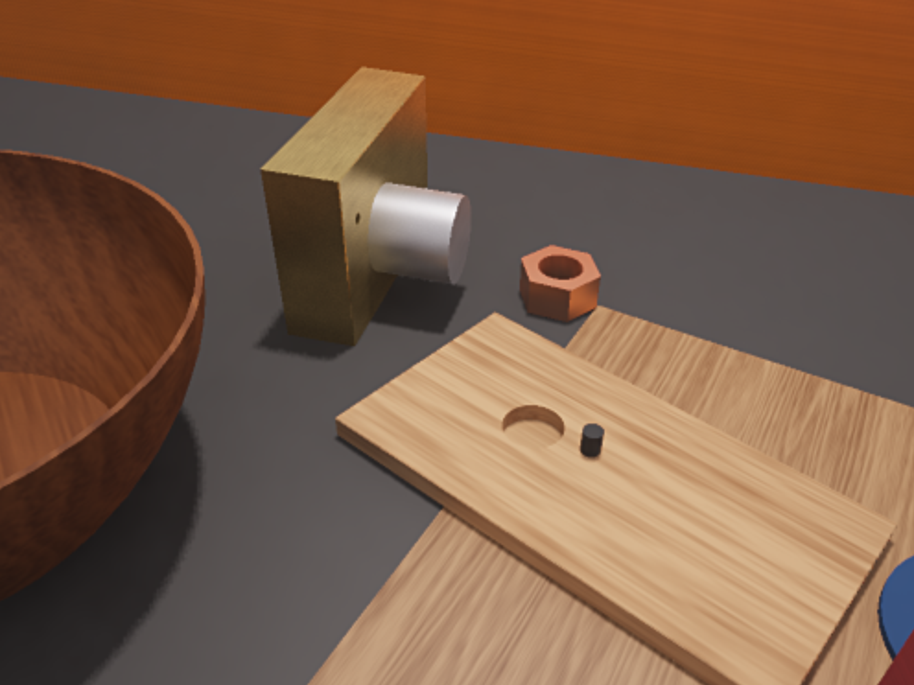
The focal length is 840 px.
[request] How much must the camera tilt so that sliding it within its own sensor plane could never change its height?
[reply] 53 degrees
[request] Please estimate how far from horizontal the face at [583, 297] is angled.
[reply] 89 degrees
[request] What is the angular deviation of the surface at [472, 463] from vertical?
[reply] 90 degrees
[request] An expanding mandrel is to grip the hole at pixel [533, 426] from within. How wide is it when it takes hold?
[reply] 2.8 cm
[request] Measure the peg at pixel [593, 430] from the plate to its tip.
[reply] 1.1 cm
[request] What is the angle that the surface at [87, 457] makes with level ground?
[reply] 81 degrees
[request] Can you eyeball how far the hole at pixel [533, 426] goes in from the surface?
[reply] 0.9 cm
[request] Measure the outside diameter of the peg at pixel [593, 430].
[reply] 0.9 cm
